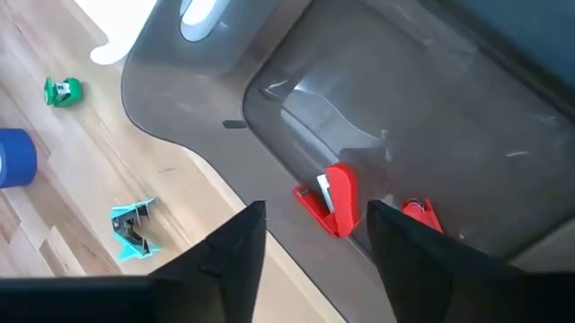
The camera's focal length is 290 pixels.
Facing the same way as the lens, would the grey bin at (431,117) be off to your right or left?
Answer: right
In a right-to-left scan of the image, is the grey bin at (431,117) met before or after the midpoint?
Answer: before
